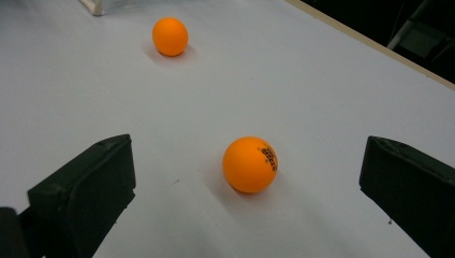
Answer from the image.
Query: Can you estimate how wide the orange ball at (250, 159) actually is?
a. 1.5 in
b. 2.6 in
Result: a
